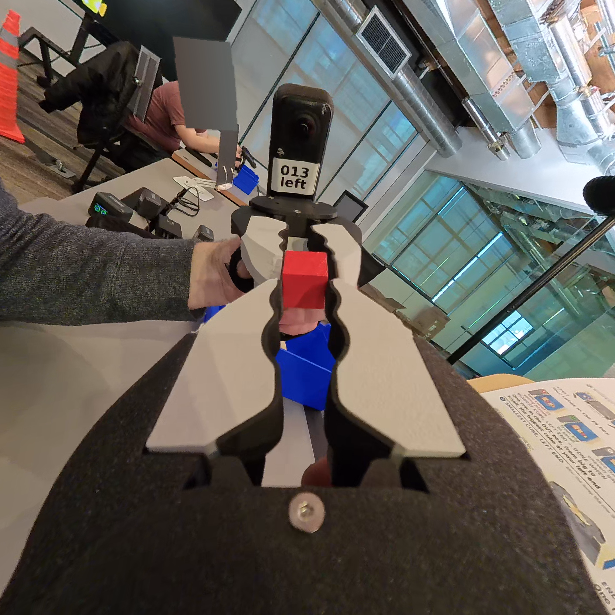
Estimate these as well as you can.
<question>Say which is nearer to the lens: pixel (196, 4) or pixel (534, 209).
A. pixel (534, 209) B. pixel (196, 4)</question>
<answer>B</answer>
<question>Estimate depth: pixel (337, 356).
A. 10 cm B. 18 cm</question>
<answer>A</answer>
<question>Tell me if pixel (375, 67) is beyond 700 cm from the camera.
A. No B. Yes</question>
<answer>A</answer>
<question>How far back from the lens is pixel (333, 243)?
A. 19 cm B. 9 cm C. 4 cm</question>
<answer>A</answer>
